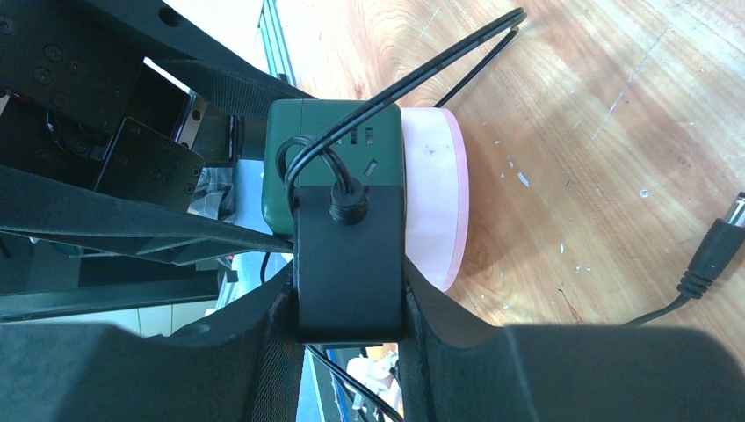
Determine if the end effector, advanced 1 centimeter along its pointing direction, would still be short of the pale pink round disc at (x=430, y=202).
Yes.
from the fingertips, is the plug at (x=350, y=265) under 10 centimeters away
Yes.
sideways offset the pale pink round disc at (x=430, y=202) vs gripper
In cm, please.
Right 3.2 centimeters.
